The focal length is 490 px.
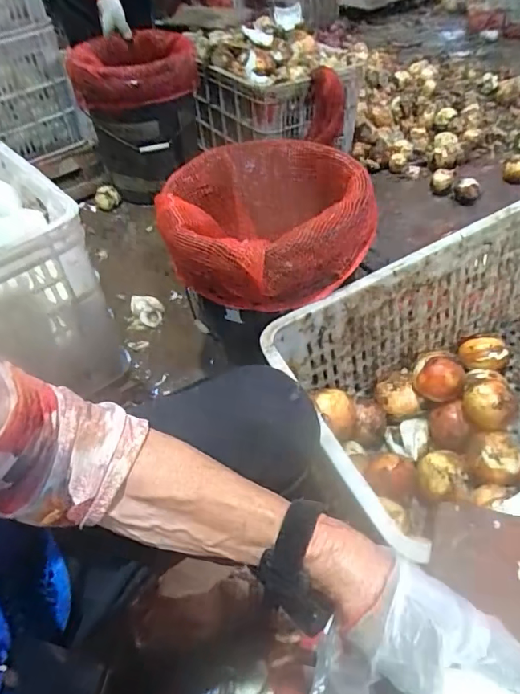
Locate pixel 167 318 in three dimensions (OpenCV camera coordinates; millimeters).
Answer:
(-207, -64, 1090)

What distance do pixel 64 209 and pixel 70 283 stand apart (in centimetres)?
9.4

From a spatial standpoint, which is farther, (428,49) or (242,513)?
(428,49)

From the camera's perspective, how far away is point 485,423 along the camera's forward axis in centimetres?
71.4

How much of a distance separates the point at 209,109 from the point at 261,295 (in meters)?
1.054

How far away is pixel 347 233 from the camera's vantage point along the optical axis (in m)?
0.659

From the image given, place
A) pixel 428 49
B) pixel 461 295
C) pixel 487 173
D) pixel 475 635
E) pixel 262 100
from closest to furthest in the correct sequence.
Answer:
pixel 475 635
pixel 461 295
pixel 262 100
pixel 487 173
pixel 428 49

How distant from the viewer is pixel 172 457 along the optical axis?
0.337 metres

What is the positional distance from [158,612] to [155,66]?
3.848 feet

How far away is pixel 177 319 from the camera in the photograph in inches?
42.77

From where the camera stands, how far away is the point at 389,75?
173.8 centimetres

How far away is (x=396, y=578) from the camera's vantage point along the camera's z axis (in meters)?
0.300

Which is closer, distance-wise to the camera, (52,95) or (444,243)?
(444,243)

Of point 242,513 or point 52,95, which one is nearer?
point 242,513

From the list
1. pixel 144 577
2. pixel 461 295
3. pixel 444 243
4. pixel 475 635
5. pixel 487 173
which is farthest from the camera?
pixel 487 173

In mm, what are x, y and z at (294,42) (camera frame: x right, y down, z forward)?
(97, -842, 1355)

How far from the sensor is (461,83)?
189.4 cm

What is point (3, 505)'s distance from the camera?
12.55 inches

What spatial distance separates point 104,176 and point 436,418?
116.5 cm

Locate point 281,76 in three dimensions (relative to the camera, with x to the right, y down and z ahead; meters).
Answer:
(0.055, -0.699, 1.266)

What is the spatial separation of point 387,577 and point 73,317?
0.545 m

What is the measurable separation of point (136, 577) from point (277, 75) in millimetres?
1283

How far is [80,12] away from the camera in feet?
4.450
